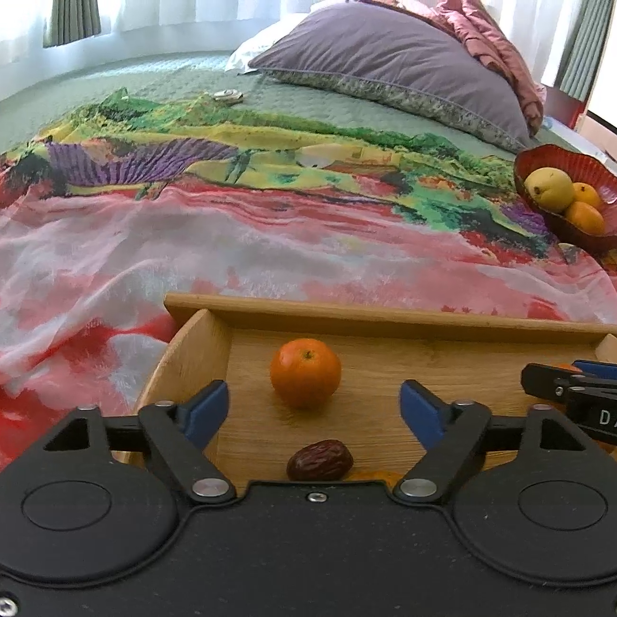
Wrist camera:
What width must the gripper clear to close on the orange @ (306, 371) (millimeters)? Probably around 34 millimeters.
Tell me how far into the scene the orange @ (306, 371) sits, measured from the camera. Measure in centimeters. It's about 17 centimeters away.
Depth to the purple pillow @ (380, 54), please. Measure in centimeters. The camera is 63 centimeters from the purple pillow @ (380, 54).
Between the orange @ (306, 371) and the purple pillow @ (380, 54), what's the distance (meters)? My estimate is 0.75 meters.
